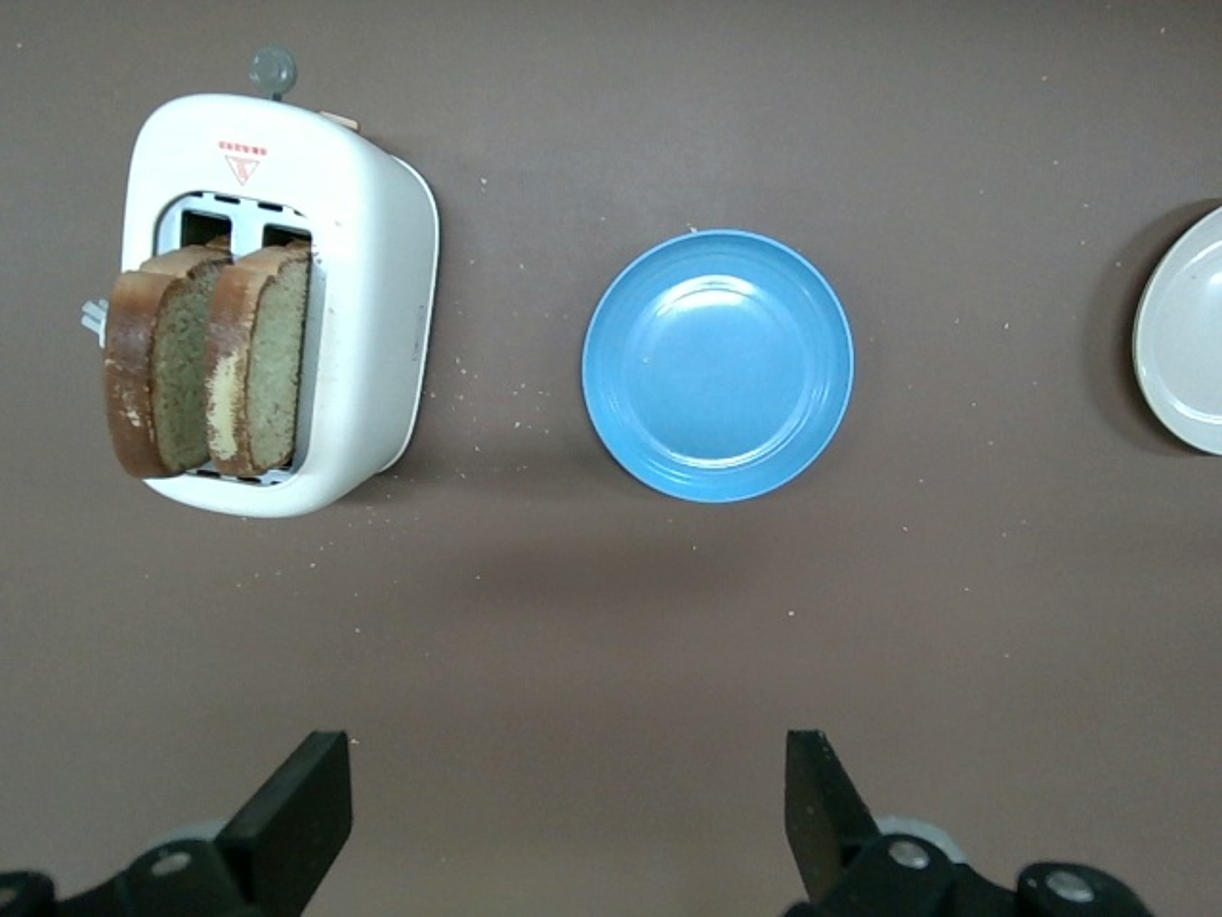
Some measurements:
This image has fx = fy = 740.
direction to move the bread slice seen at (256, 319) to reach the blue plate seen at (718, 342), left or right: right
the bread slice seen at (256, 319) is the destination; in depth from the camera, the blue plate seen at (718, 342) goes closer
